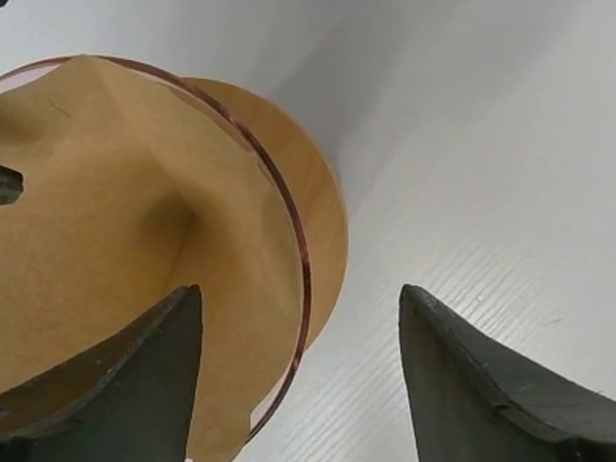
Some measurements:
How far do I shift left or right to line up with the brown filter at 147,201?
0.05 meters to the left
Project the fingertip-to-brown filter at 147,201 vector onto the approach axis: how long is it?
0.07 meters
